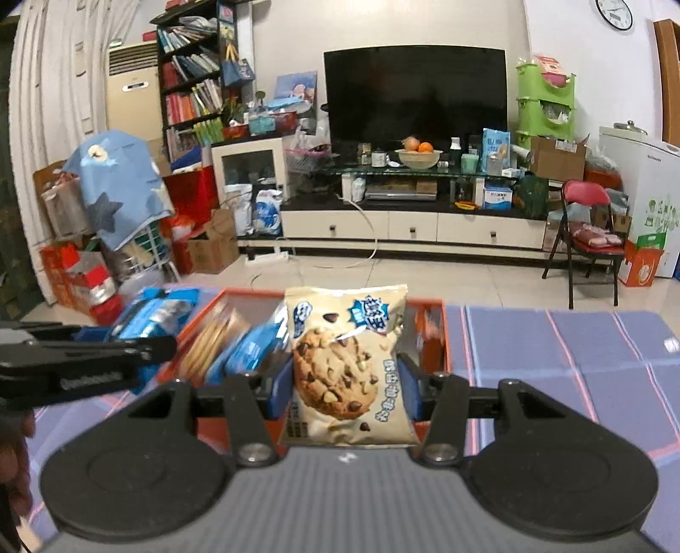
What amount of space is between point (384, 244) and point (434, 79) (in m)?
0.954

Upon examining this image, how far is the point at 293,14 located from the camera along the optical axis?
1606mm

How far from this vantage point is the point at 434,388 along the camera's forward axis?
0.098 meters

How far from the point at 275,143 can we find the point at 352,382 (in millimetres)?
1697

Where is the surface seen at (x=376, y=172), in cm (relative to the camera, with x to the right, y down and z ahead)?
(12.6, -54.5, 149.7)

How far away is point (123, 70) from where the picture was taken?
4.756 feet

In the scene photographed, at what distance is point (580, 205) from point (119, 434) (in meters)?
1.747

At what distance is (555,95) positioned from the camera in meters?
1.285

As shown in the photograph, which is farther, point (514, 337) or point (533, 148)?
point (533, 148)

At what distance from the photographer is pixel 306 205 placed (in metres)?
1.650

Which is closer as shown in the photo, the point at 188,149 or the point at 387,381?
the point at 387,381

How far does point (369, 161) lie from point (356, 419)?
1565 millimetres

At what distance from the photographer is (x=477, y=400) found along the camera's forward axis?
86mm

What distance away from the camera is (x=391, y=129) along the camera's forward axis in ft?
5.226

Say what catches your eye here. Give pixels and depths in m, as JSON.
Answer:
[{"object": "cream cookie packet", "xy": [347, 370], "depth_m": 0.124}, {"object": "orange box", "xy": [434, 340], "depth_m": 0.292}, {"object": "blue packet", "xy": [149, 317], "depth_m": 0.187}]

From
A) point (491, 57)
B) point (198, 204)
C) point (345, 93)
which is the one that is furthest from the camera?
point (198, 204)

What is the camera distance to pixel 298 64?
1.794 m

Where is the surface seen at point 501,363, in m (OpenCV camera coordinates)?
(0.206, 0.109, 0.390)
